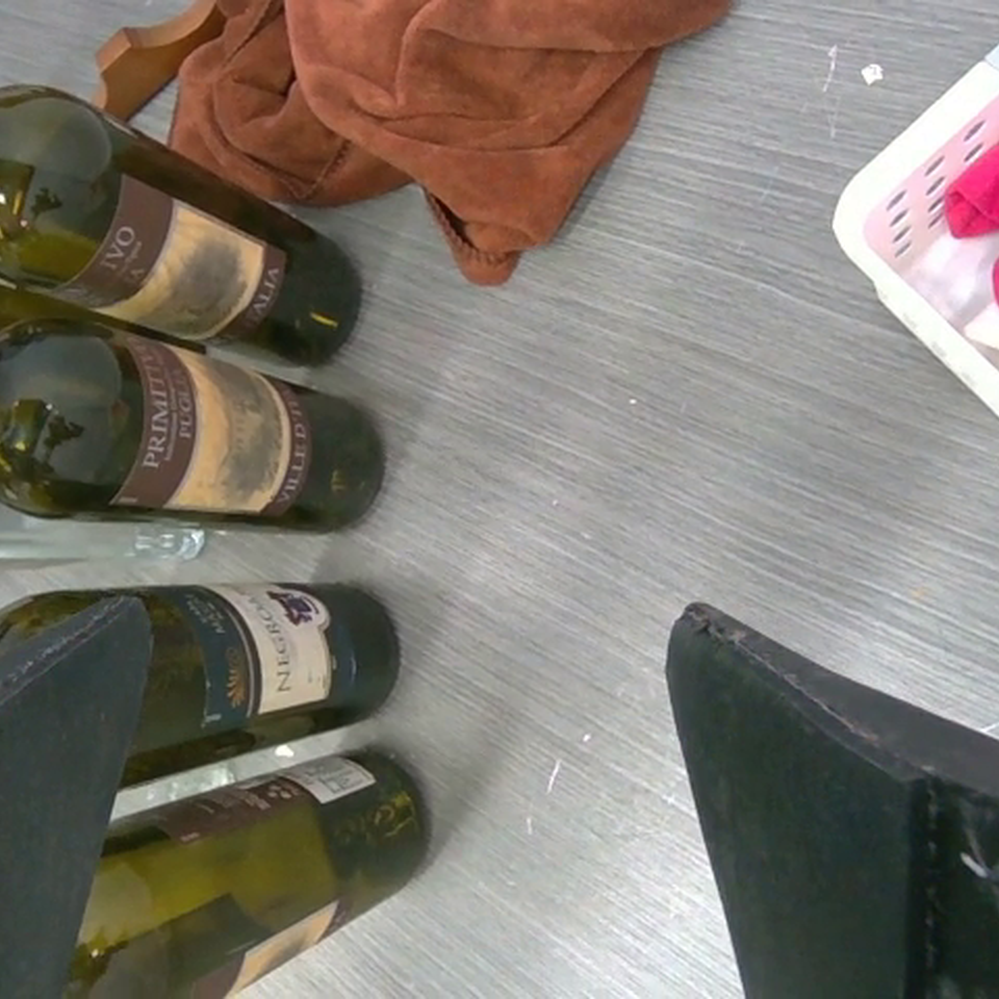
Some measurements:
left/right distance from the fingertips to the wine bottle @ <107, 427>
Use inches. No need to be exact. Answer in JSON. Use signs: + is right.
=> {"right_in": -4}
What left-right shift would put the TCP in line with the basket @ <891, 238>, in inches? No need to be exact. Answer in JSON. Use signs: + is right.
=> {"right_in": 7}
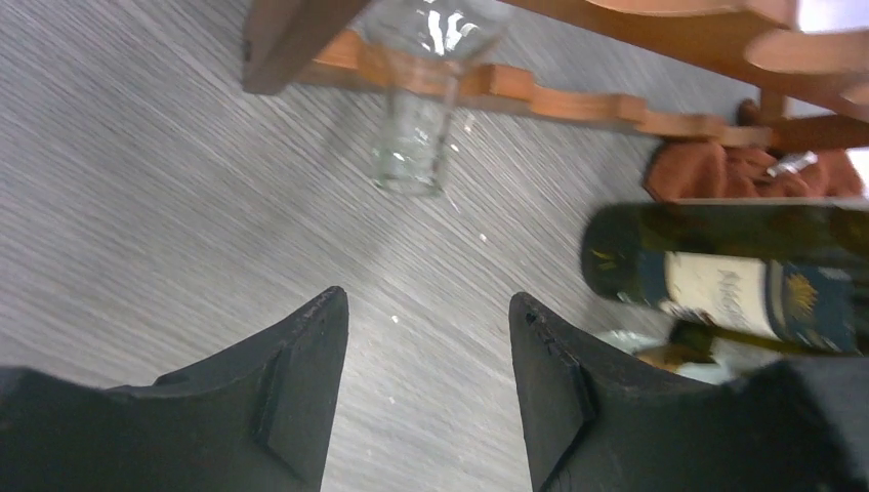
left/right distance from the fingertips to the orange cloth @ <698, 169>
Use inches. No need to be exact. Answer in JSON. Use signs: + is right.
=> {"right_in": 8}
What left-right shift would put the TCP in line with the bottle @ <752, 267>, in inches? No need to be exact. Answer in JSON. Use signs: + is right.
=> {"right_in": 6}
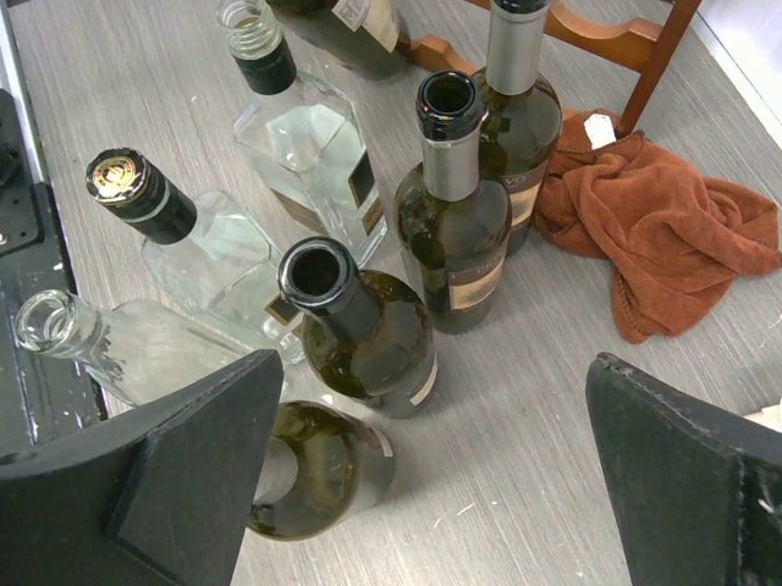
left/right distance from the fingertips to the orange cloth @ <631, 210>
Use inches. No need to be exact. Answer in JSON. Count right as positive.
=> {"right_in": 7}
